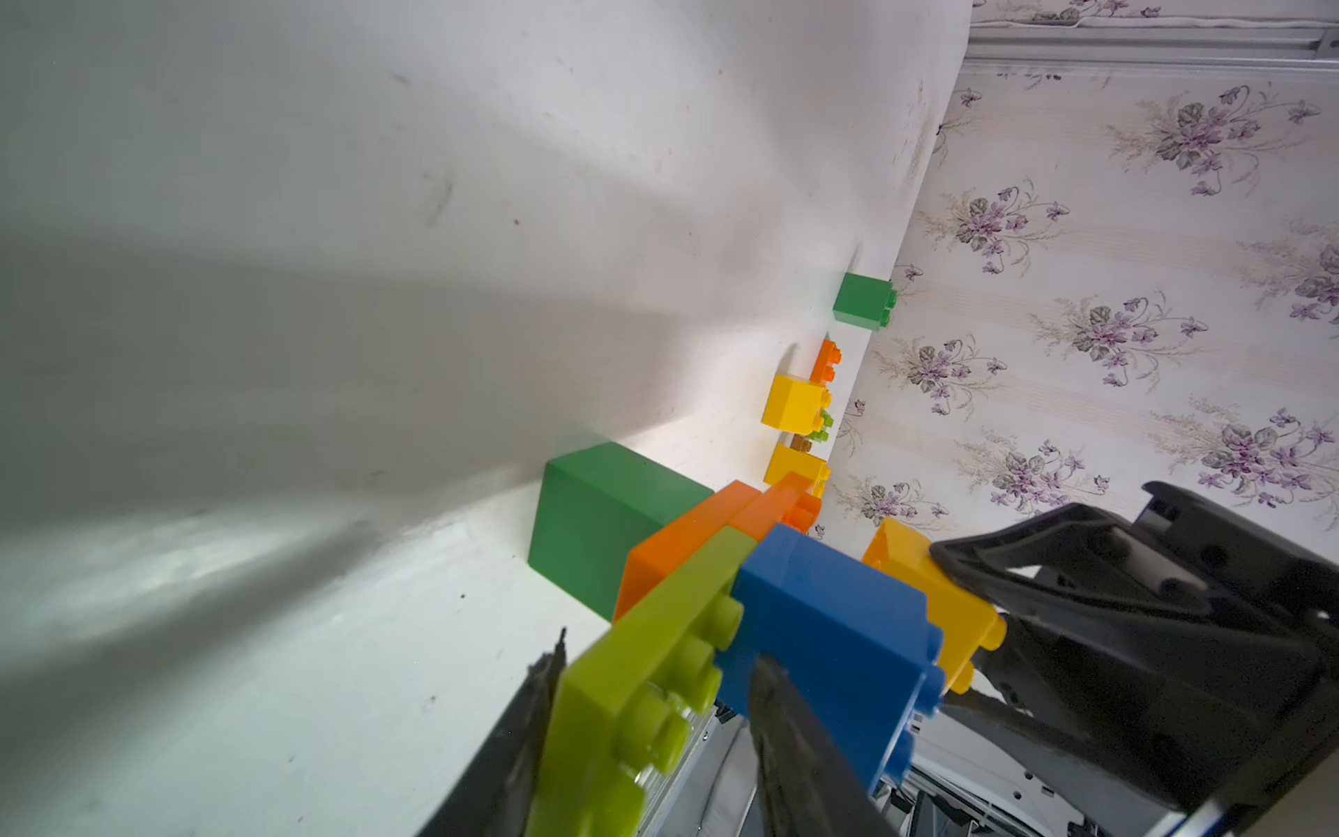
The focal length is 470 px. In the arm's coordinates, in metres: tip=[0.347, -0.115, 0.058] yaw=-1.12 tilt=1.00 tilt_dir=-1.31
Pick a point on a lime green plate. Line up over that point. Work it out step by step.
Lime green plate: pixel (653, 673)
Where the gripper would land: (486, 553)
Error right in the image ≈ -0.011 m, after correcting for the viewing angle (in raw pixels, the point is right of the landing spot)
Error up in the image ≈ 0.026 m, after correcting for the viewing angle (in raw pixels, the point is below the landing spot)
Image right, in the arm's axes = (cos(yaw), sin(yaw)) = (cos(-1.12), sin(-1.12)) = (0.436, -0.900)
Image up, in the arm's axes = (-sin(yaw), cos(yaw)) = (0.900, 0.436)
Move = error right × image right + error up × image up = -0.011 × (0.436, -0.900) + 0.026 × (0.900, 0.436) = (0.019, 0.021) m
New position = tip + move = (0.347, -0.115) + (0.019, 0.021) = (0.366, -0.094) m
Length of the move = √(0.019² + 0.021²) = 0.028 m
Lined up before moving (within 0.02 m)? 0.028 ≥ 0.02, so no
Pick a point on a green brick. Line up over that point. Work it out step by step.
Green brick: pixel (601, 523)
Where the gripper would land: (486, 553)
Error right in the image ≈ 0.023 m
Error up in the image ≈ 0.001 m
Image right, in the arm's axes = (cos(yaw), sin(yaw)) = (cos(-1.12), sin(-1.12)) = (0.436, -0.900)
Image up, in the arm's axes = (-sin(yaw), cos(yaw)) = (0.900, 0.436)
Move = error right × image right + error up × image up = 0.023 × (0.436, -0.900) + 0.001 × (0.900, 0.436) = (0.011, -0.020) m
New position = tip + move = (0.347, -0.115) + (0.011, -0.020) = (0.358, -0.135) m
Length of the move = √(0.011² + (-0.020)²) = 0.023 m
Lined up before moving (within 0.02 m)? 0.023 ≥ 0.02, so no
